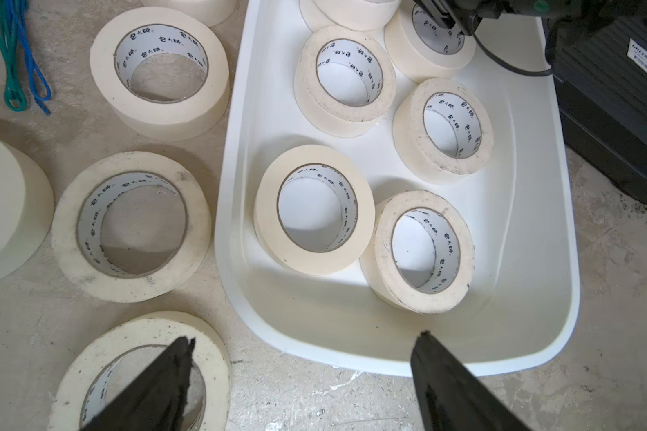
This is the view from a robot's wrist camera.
gripper-frame up/down to the top roll at (206, 1) ... Up: 129 mm
TCP approach offset of the larger-looking roll at (124, 350) ... 69 mm
the top roll at (206, 1) lateral position vs fingertips ... Left: 105 mm
remaining end effector advance to the top roll at (206, 1) ... 277 mm
gripper lateral delta to the larger-looking roll at (124, 350) ... Left: 133 mm
